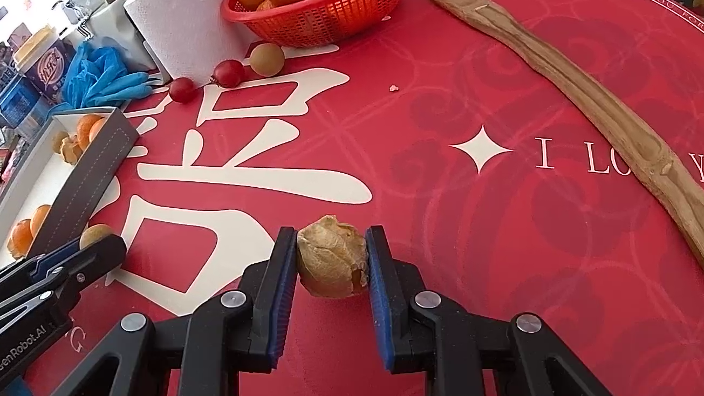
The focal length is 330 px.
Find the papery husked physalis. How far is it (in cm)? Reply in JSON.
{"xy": [331, 263], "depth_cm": 10.0}
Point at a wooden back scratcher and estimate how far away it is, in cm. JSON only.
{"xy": [615, 126], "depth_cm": 11.7}
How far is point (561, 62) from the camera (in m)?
0.152
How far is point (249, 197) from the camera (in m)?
0.173
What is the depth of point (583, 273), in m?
0.094
